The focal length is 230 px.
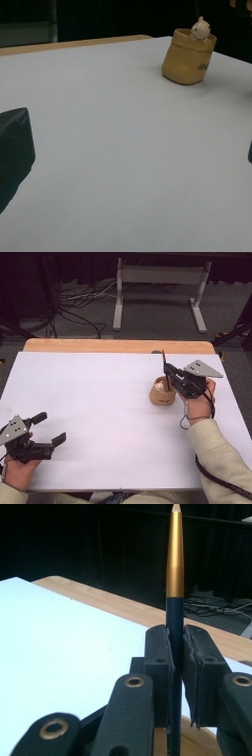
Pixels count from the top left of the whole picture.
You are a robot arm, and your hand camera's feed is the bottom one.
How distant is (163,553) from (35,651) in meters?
1.230

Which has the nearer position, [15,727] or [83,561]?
[15,727]

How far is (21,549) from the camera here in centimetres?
110.2

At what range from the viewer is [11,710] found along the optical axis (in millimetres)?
259

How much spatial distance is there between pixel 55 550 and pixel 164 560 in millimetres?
624

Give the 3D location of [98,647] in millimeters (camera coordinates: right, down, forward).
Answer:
(-38, 26, 347)

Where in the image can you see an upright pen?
(175, 581)

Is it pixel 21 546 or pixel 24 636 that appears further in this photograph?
pixel 21 546

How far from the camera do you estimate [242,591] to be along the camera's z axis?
188.1 cm

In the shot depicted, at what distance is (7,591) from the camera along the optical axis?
518 mm

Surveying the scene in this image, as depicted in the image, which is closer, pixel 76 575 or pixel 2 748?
pixel 2 748

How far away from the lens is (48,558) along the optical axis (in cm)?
122.3

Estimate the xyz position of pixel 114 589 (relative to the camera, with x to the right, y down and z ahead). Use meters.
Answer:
(-0.071, -0.276, 1.626)

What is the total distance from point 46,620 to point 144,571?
1.196 metres

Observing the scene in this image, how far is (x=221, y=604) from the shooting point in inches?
77.02

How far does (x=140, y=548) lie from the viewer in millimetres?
1448

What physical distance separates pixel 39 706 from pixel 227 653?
269 millimetres

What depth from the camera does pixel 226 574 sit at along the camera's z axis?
1.880 metres
